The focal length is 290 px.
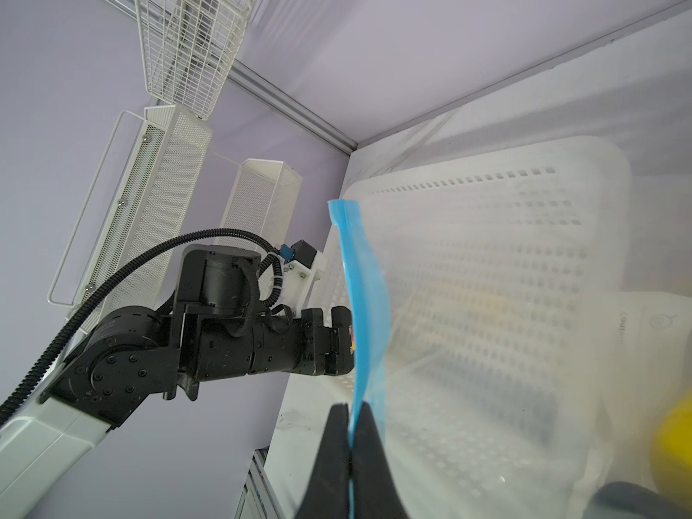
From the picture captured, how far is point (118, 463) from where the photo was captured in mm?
561

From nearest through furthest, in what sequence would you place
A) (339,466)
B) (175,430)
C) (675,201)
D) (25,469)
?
(339,466) < (25,469) < (675,201) < (175,430)

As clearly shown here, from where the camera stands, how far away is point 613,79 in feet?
0.949

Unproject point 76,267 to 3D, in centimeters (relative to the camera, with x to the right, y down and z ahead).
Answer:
(-44.8, 1.2, 48.6)

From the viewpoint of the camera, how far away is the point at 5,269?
1.478ft

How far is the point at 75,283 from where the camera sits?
487mm

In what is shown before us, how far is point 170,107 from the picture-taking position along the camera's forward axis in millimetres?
416

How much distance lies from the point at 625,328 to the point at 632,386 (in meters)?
0.042

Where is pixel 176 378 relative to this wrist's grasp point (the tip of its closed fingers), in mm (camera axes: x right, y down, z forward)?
(-139, 44, 147)

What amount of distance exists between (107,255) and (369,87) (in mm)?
536

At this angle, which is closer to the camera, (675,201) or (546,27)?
(675,201)

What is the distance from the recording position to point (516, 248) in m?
0.321

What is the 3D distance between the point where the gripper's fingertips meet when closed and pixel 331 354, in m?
0.219

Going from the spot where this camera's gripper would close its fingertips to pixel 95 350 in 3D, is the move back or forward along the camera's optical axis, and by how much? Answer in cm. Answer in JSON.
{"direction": "forward", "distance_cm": 12.2}

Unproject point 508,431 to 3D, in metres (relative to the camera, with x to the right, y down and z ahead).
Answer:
(0.158, 0.156, 0.285)

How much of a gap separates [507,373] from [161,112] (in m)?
0.569

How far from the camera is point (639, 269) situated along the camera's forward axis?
0.240 m

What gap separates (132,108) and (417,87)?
0.502 meters

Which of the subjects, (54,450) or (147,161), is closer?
(54,450)

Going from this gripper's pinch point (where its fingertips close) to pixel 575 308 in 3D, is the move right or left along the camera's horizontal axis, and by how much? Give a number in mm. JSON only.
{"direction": "right", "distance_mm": 210}

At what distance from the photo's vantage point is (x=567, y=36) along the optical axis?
0.333m

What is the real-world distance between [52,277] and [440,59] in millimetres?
691

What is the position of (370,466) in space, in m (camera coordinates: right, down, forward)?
(0.006, 0.045, 0.068)

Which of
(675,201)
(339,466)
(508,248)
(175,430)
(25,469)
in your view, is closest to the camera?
(339,466)

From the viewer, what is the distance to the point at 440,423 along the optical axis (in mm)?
344

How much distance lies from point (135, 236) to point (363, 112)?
1.536 ft

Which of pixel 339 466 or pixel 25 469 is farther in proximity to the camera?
pixel 25 469
